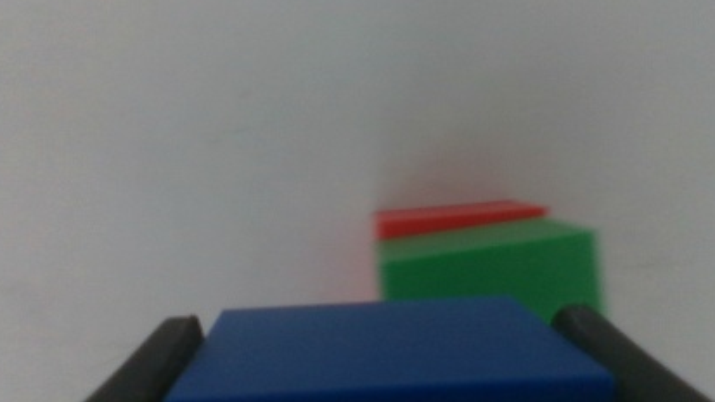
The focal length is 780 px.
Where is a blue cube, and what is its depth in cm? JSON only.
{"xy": [435, 390], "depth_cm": 9.3}
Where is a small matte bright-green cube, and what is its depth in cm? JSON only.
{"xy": [527, 259], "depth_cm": 18.8}
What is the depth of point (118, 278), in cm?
27.6
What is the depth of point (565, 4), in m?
0.277
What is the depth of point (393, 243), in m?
0.229
